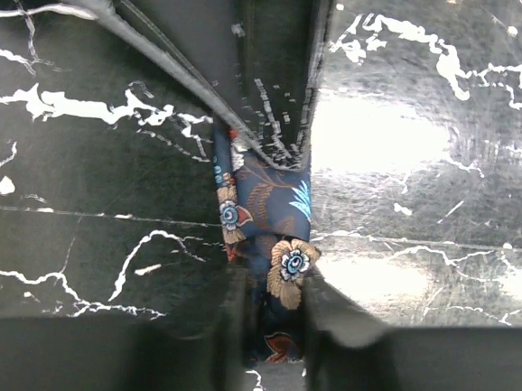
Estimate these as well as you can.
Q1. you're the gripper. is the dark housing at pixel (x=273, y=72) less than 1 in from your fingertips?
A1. no

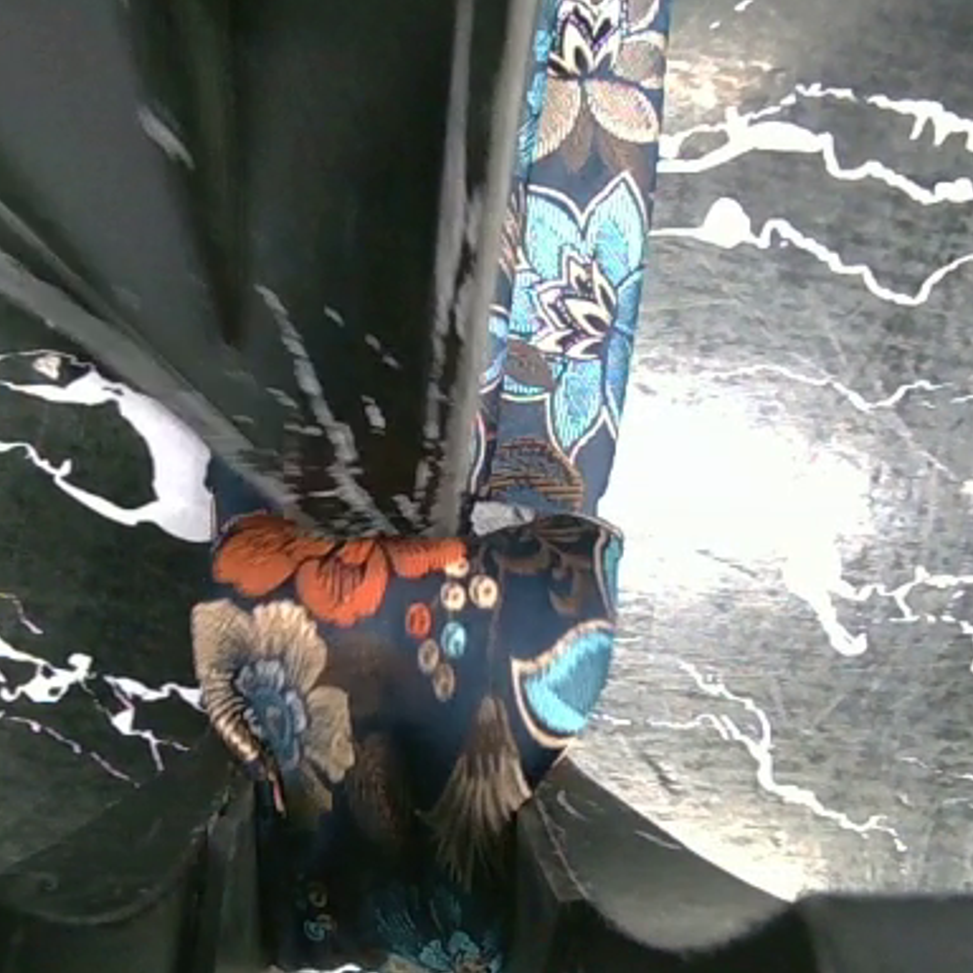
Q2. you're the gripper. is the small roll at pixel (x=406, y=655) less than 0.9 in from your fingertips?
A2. no

